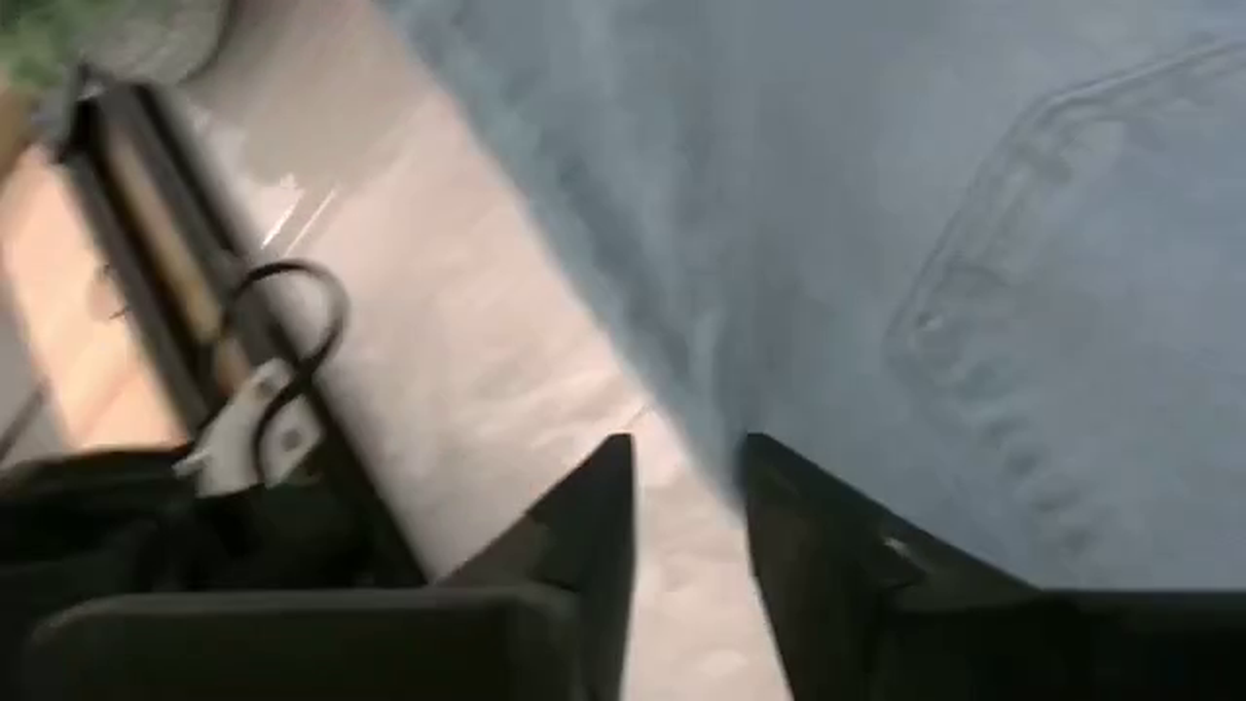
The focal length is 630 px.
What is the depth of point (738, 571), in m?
0.209
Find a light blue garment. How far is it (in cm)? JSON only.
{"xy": [888, 201], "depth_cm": 20.0}
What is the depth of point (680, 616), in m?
0.214
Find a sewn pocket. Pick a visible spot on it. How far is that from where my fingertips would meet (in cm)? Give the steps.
Where the fingertips would meet: at (686, 467), depth ≈ 11.0 cm
Sewn pocket: at (1065, 341), depth ≈ 17.6 cm
Forward = object depth − fingertip depth = 17.6 − 11.0 = 6.6 cm
Right of the fingertips ≈ 11.3 cm
Down from the fingertips ≈ -2.3 cm
Straight-line distance = √(forward² + right² + down²) = √(6.6² + 11.3² + (-2.3)²) = 13.3 cm
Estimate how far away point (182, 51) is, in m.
0.315
